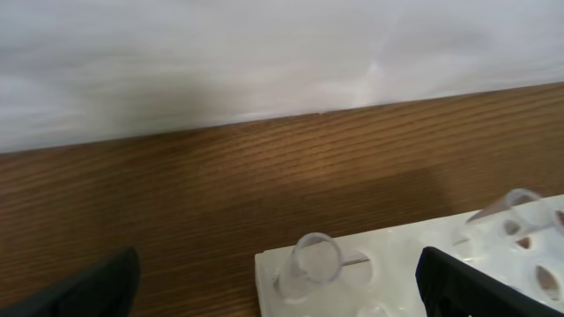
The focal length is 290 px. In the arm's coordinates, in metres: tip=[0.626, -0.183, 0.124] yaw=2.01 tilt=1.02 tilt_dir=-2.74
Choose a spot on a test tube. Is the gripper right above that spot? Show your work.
Test tube: at (312, 268)
Spot straight below the gripper: (272, 280)
Error right in the image ~ 0.018 m
Error up in the image ~ 0.006 m
Image right, in the arm's axes = (cos(yaw), sin(yaw)) = (cos(2.01), sin(2.01)) = (-0.425, 0.905)
Image up, in the arm's axes = (-sin(yaw), cos(yaw)) = (-0.905, -0.425)
Move = error right * image right + error up * image up = 0.018 * (-0.425, 0.905) + 0.006 * (-0.905, -0.425) = (-0.013, 0.014) m
Target = tip + move = (0.626, -0.183) + (-0.013, 0.014) = (0.613, -0.169) m
Length of the move = sqrt((-0.013)**2 + 0.014**2) = 0.019 m
Lined up (within 0.02 m)? 0.019 < 0.02, so yes
